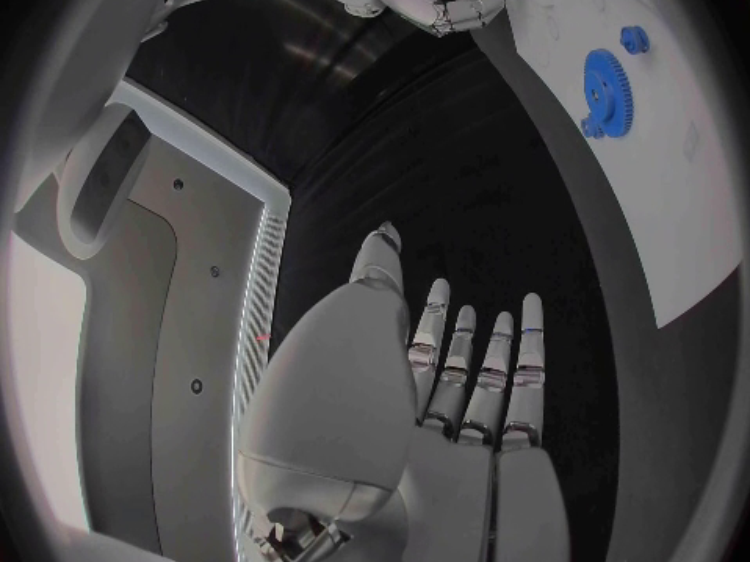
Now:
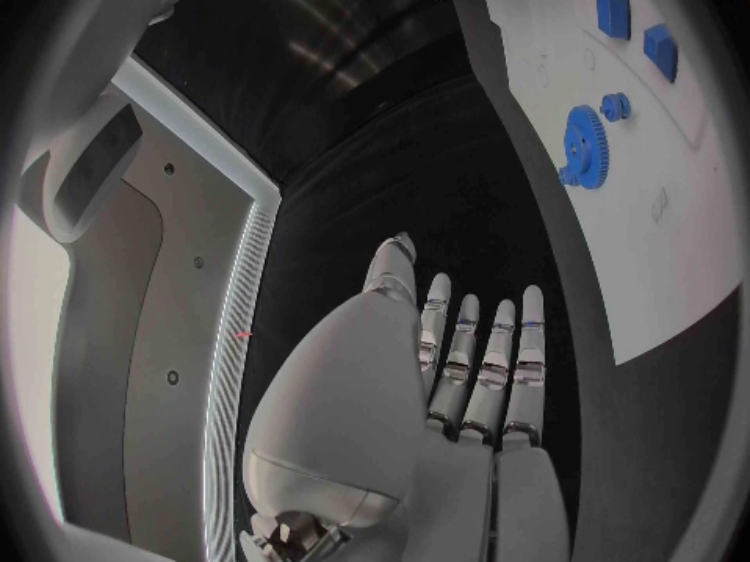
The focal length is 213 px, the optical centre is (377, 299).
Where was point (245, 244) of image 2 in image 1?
[259, 249]
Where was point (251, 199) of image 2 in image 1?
[261, 203]
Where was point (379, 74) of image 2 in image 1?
[377, 62]
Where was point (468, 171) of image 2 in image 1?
[480, 148]
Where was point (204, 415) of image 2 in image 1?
[229, 422]
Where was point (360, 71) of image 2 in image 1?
[357, 61]
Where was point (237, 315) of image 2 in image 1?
[256, 319]
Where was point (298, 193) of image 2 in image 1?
[308, 193]
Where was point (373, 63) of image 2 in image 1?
[369, 52]
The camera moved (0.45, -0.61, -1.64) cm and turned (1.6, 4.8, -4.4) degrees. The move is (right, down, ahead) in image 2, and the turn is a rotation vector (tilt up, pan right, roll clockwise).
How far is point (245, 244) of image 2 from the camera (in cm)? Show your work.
Same point in image 1: (259, 249)
Lens distortion: too large to triangulate
Depth by eye ~ 137.1 cm
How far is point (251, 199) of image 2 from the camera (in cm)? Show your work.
Same point in image 1: (261, 203)
Lens distortion: too large to triangulate
Depth by eye ~ 145.2 cm
